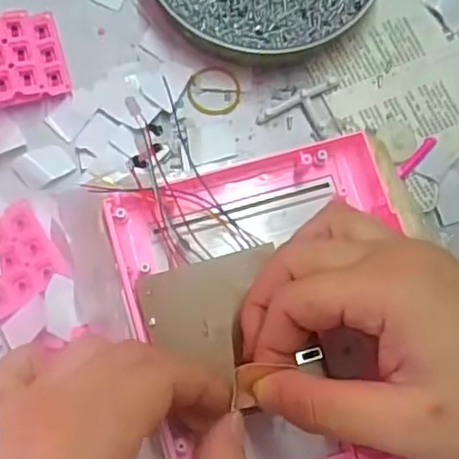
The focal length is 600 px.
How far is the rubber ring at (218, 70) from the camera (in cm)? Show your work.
Edge pixels: (185, 90), (241, 90)
True size ≈ 3.2 cm
Apparent size = 241 - 185 = 56 px
Distance from the camera = focal length × true size / apparent size = 600 × 3.2 / 56 = 34.3 cm
